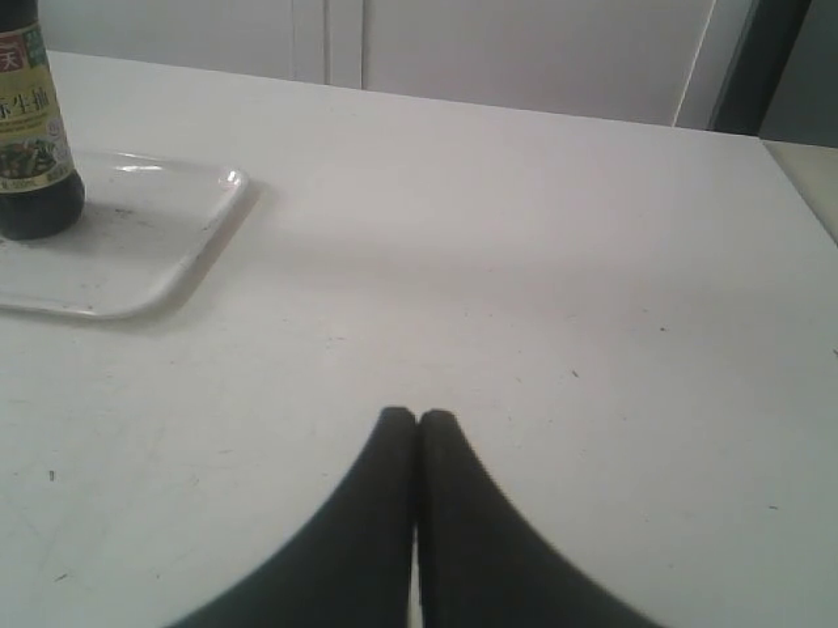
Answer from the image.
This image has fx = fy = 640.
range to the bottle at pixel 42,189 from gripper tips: 385 millimeters
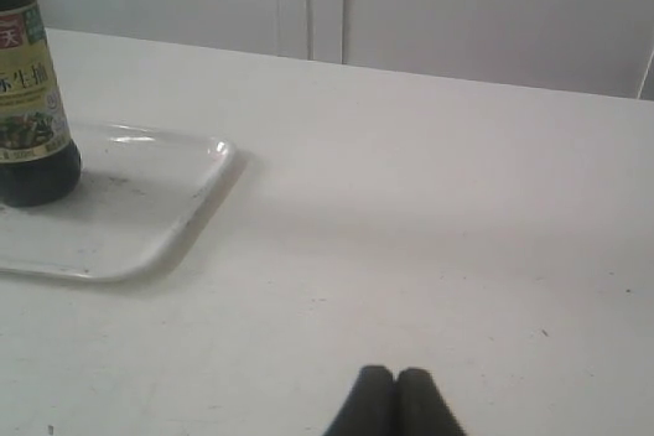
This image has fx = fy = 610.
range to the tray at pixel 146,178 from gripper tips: 404 millimeters
